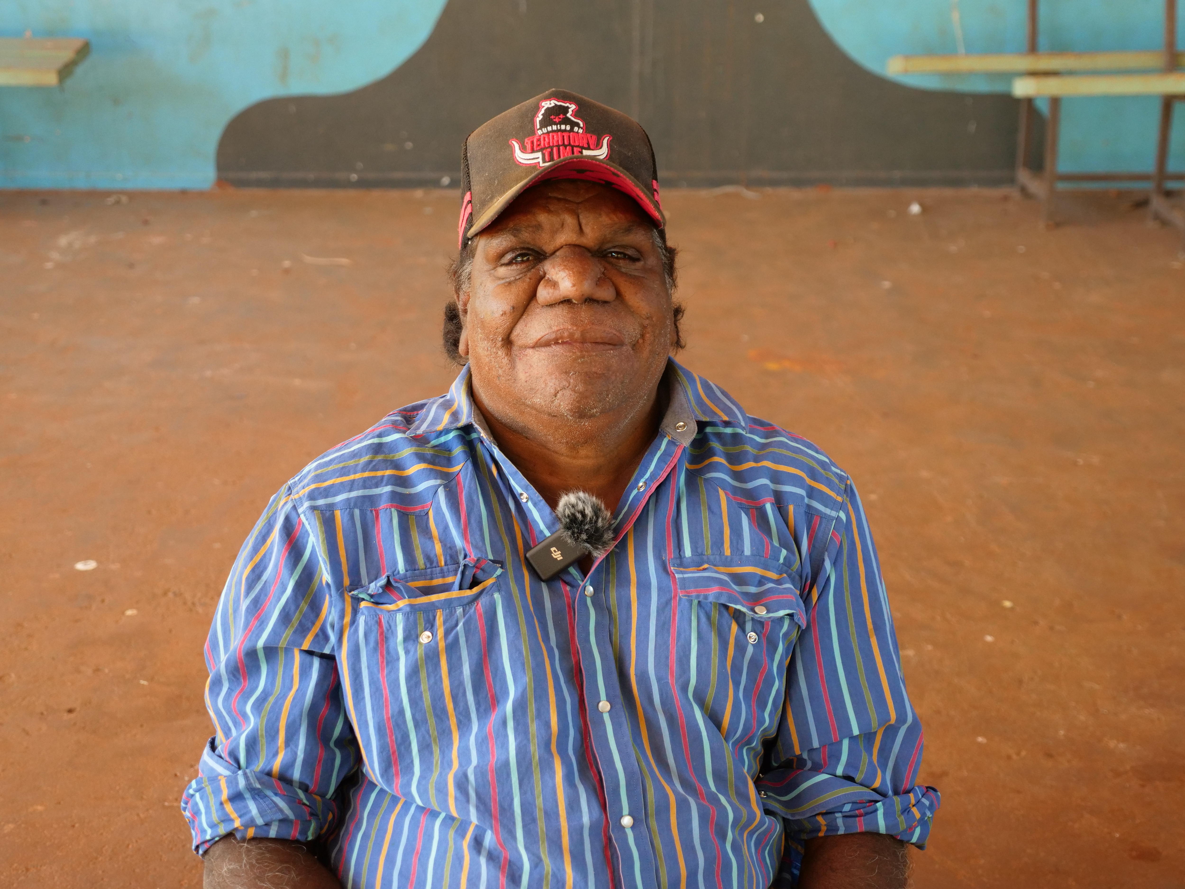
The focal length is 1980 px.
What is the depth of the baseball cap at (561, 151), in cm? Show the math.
Edge pixels: (461, 167), (656, 167)
Actual size ≈ 16.0 cm
Apparent size = 656 − 461 = 195 px
Depth = focal length × actual size ÷ apparent size = 1980 × 16.0 ÷ 195 = 162.5 cm
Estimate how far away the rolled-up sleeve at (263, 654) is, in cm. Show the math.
Edge pixels: (291, 497), (237, 838)
Actual size ≈ 30.9 cm
Apparent size = √((291 − 237)² + (838 − 497)²) = 345 px
Depth = focal length × actual size ÷ apparent size = 1980 × 30.9 ÷ 345 = 177.3 cm
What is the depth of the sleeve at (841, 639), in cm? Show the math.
Edge pixels: (843, 508), (926, 840)
Actual size ≈ 30.6 cm
Apparent size = √((926 − 843)² + (840 − 508)²) = 342 px
Depth = focal length × actual size ÷ apparent size = 1980 × 30.6 ÷ 342 = 177.2 cm
